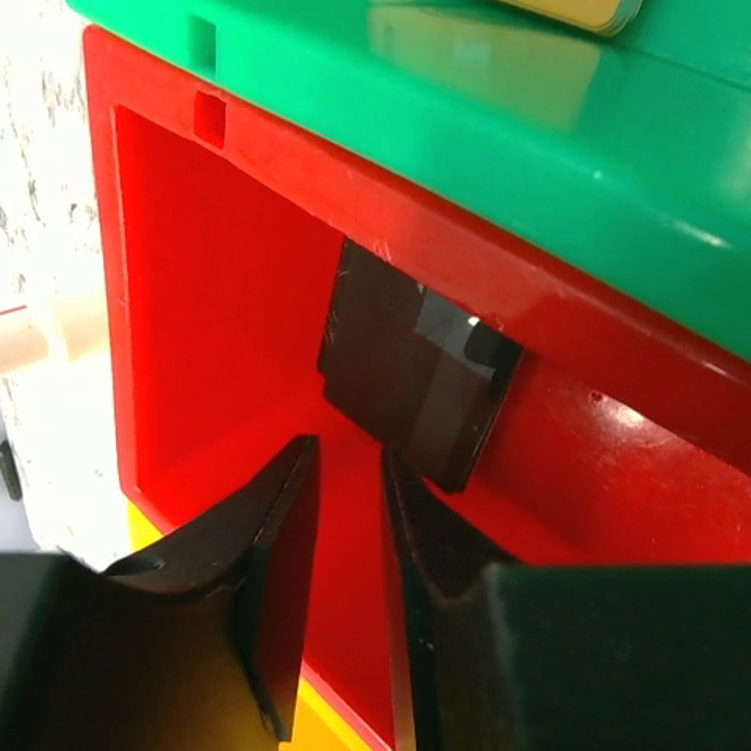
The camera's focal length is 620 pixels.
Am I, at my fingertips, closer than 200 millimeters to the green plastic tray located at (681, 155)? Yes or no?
yes
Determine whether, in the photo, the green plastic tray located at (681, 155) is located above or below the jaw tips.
above
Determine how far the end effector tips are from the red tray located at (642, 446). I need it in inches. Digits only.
2.8
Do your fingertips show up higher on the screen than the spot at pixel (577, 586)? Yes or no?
yes
